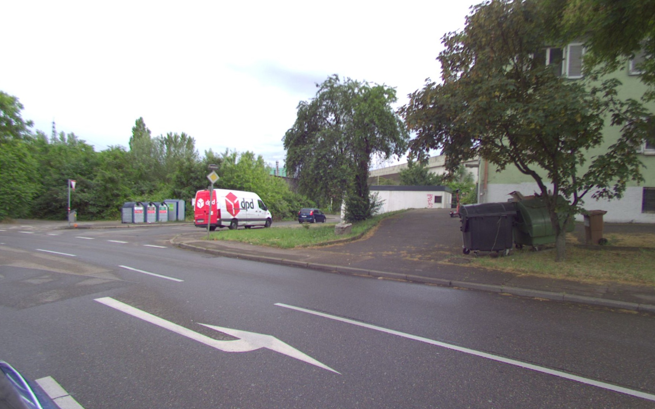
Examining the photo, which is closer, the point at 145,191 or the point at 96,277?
the point at 96,277

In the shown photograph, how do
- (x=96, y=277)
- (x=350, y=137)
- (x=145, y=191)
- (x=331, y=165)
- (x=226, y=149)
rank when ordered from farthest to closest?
(x=226, y=149) > (x=145, y=191) > (x=350, y=137) > (x=331, y=165) > (x=96, y=277)

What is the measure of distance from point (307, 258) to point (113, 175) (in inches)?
1237

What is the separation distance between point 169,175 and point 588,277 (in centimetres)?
3806

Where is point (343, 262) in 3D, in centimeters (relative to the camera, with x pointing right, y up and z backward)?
(43, -155, -1029)

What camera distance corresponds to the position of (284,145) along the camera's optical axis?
18.5m

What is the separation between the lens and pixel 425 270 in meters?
8.81

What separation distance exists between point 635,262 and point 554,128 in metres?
3.53

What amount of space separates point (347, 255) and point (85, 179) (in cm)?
3601

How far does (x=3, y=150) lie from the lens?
28871 mm

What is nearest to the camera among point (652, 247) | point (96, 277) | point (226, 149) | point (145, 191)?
point (96, 277)

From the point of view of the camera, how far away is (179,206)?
32605 mm

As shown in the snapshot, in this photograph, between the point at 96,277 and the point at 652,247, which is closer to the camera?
the point at 96,277

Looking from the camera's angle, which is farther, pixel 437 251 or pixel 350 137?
pixel 350 137

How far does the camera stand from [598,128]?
8.25 metres

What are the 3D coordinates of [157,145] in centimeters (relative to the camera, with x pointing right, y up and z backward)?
(-1995, 674, -4400)

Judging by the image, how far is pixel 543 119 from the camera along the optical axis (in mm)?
6746

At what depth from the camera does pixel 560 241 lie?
1022 cm

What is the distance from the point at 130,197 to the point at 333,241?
97.0 feet

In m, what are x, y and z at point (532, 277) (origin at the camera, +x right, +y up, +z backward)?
(4.31, -1.49, -7.87)

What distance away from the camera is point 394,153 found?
19.6m

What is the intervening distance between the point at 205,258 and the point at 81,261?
346cm

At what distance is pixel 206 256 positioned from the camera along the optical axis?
498 inches
